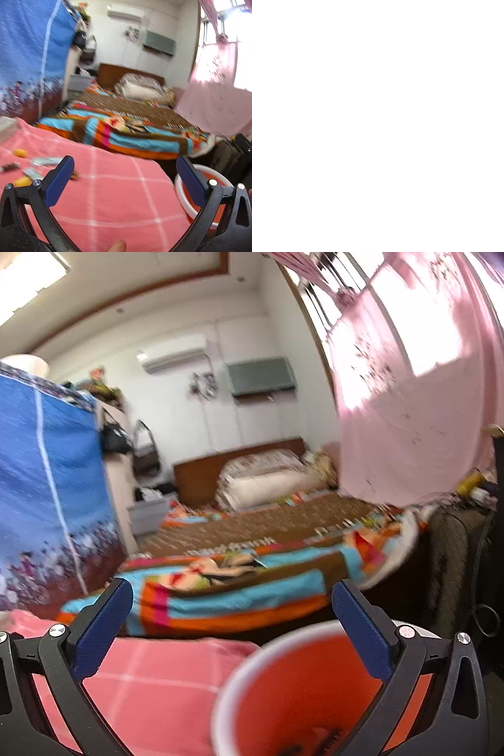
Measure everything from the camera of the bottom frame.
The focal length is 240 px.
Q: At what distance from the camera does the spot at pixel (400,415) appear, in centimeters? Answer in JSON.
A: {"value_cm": 98.0}
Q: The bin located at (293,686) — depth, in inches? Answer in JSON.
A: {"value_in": 10.3}
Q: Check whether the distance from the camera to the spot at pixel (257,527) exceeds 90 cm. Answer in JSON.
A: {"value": true}
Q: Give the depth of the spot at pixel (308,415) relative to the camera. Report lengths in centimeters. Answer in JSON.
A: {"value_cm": 227.9}
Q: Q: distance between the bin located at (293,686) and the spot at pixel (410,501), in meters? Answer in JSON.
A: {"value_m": 1.068}
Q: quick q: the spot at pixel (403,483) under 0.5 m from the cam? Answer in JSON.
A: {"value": false}
